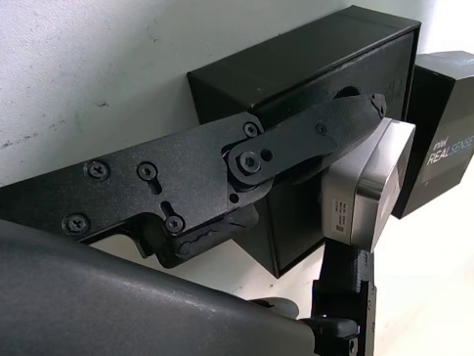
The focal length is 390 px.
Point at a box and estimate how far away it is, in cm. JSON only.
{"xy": [457, 88], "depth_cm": 21.2}
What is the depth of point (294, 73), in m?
0.13
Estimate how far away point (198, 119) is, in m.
0.15
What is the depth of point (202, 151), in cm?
9.2
